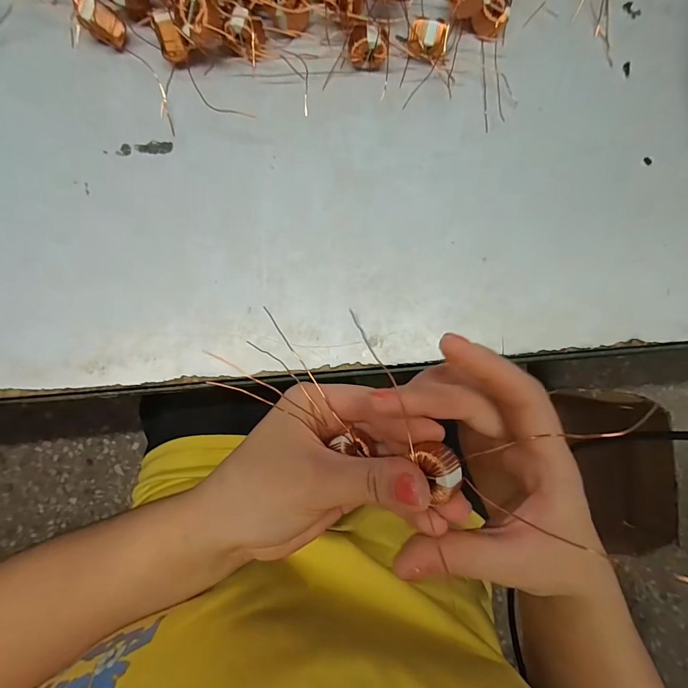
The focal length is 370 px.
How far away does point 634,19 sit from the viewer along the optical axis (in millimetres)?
272

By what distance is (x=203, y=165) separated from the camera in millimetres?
236

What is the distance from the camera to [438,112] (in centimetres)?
25.3

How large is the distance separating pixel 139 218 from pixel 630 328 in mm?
323

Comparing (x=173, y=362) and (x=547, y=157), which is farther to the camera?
(x=547, y=157)

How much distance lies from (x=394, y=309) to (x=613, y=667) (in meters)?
0.243

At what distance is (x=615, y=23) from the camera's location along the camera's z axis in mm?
269

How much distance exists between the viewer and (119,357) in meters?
0.217

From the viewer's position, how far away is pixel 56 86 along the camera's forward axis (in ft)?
0.734

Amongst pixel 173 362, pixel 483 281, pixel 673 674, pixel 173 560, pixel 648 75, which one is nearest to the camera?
pixel 173 560

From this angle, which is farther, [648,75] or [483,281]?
[648,75]

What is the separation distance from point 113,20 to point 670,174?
381 millimetres

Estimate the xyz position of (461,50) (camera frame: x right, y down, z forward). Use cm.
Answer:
(8.1, -20.4, 25.7)

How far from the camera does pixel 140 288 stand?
22.4 cm

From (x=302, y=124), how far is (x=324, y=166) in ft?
0.105

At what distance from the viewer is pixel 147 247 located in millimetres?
226

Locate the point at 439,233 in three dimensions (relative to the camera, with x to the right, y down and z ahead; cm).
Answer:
(6.3, -7.2, 24.3)

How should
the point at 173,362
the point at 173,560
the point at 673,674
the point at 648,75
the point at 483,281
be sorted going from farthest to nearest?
the point at 673,674 > the point at 648,75 > the point at 483,281 > the point at 173,362 > the point at 173,560

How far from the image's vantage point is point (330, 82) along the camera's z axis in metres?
0.248

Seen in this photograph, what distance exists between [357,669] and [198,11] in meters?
0.358

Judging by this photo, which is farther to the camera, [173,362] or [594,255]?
[594,255]

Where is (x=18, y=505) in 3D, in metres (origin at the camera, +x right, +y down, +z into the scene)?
(-0.753, 0.374, 0.854)

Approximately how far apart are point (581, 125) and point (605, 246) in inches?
3.50
